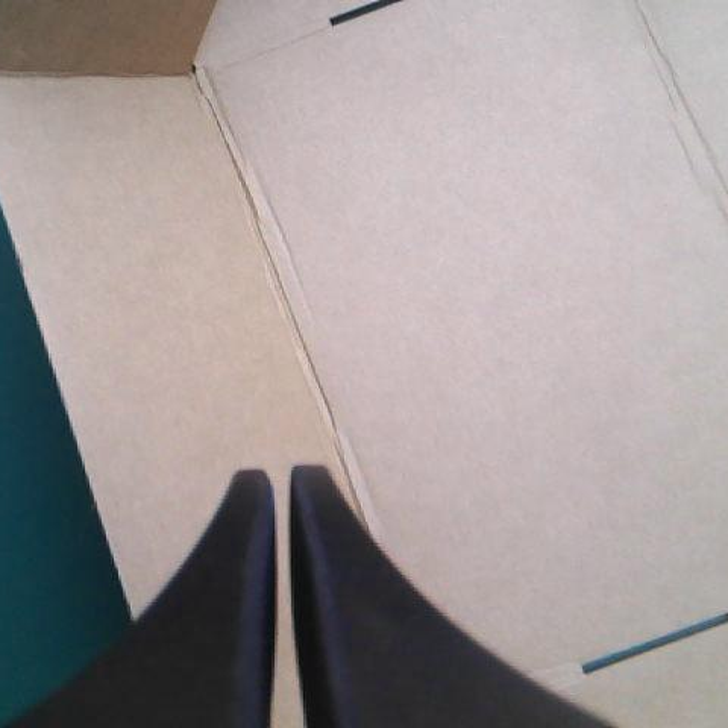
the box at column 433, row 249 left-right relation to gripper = right
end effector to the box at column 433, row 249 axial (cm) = 19
